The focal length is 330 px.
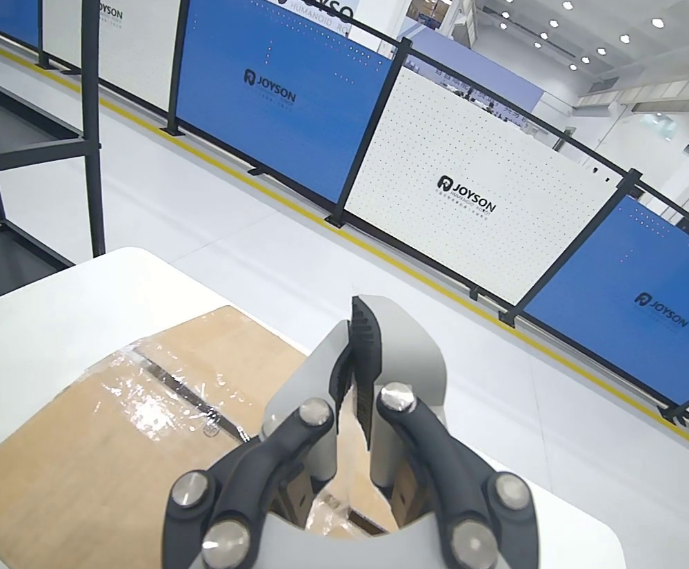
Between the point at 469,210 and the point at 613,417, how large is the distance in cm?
158.4

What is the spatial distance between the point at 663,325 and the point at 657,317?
7.6 cm

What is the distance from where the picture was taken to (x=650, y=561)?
48.06 inches

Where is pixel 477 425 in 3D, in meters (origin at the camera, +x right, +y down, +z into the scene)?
(0.601, 0.653, 1.466)

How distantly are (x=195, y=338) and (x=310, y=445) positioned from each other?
25.4 centimetres

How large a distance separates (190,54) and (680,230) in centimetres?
334.9

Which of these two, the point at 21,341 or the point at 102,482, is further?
the point at 21,341

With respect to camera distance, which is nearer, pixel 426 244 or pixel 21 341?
pixel 21 341

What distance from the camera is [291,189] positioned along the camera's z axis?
2.723m

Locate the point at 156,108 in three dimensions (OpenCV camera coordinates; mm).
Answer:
(-1476, -1372, 2706)

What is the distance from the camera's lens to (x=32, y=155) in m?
0.564

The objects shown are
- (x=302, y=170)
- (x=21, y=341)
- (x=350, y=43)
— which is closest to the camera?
(x=21, y=341)

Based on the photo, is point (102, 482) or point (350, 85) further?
point (350, 85)

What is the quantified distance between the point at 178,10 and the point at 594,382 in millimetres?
3778

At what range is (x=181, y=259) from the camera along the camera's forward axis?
1.624 m

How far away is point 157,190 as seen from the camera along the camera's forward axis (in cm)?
202.1

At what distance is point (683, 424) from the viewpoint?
2.148 metres

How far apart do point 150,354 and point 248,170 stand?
247.7 cm

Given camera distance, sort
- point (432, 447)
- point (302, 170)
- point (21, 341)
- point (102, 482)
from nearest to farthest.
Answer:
point (432, 447)
point (102, 482)
point (21, 341)
point (302, 170)

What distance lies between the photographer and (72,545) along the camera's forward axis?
17.5 cm

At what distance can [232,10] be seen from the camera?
7.036 ft

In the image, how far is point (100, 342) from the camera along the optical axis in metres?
0.452

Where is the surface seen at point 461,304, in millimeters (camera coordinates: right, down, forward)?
(796, 150, 2260)
